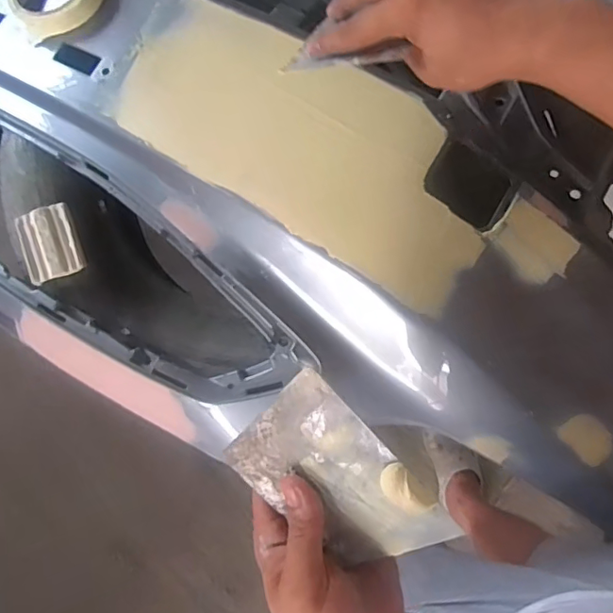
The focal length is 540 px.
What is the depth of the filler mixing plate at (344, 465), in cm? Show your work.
Edge pixels: (297, 373), (456, 539)
Physical size: about 12.6 cm
Apparent size = sqrt((456 - 297)^2 + (539 - 373)^2) = 230 px
Depth = focal length * physical size / apparent size = 540 * 12.6 / 230 = 29.6 cm
